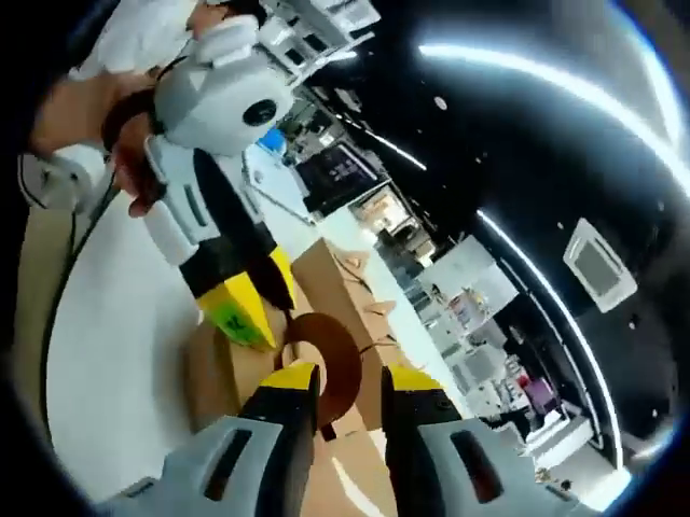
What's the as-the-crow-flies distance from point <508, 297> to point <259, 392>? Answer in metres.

approximately 4.361 m

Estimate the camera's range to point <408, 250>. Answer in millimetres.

approximately 5194 mm

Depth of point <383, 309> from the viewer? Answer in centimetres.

approximately 31.3 cm

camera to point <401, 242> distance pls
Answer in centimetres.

approximately 523.8 cm

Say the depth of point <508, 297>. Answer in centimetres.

approximately 330.9 cm

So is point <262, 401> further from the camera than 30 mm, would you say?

yes

